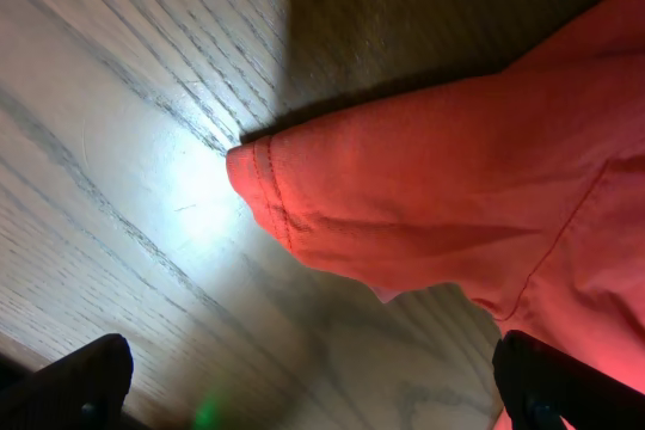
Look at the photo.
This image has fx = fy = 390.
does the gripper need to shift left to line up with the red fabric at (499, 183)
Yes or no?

no

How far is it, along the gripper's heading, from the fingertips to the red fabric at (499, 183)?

approximately 8 cm

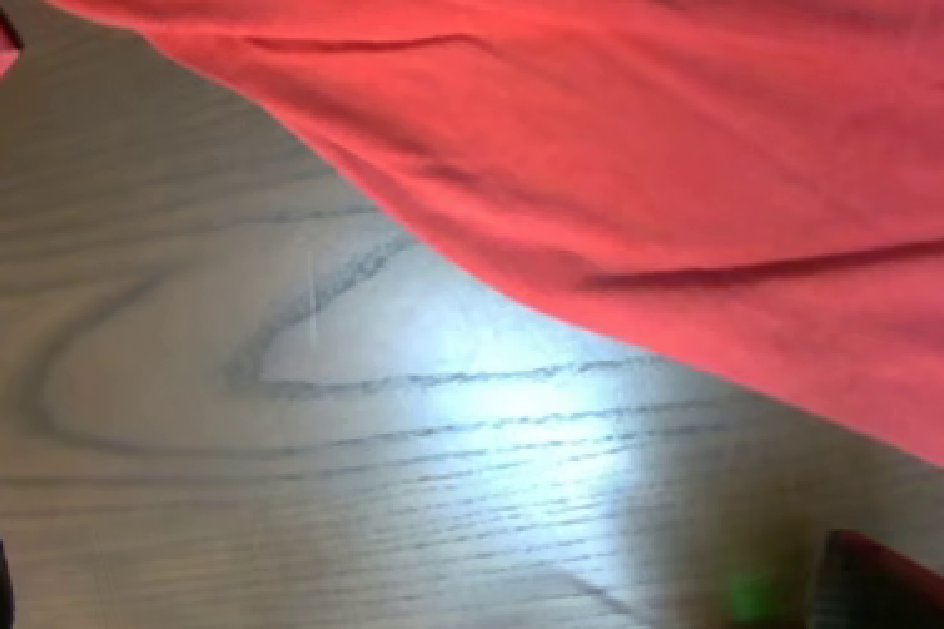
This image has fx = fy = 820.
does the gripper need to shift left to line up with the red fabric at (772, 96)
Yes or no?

no

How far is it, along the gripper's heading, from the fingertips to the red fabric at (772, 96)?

approximately 16 cm

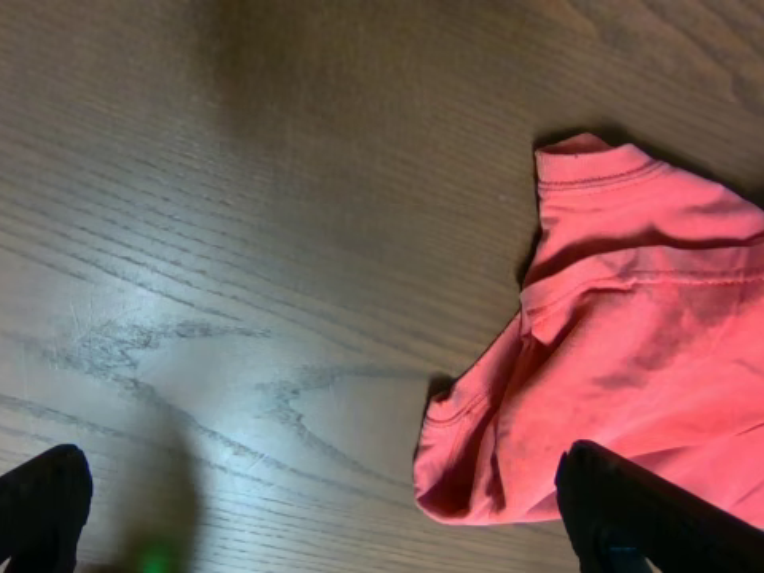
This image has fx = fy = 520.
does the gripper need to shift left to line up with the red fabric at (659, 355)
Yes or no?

no

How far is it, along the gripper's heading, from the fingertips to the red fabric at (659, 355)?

approximately 13 cm

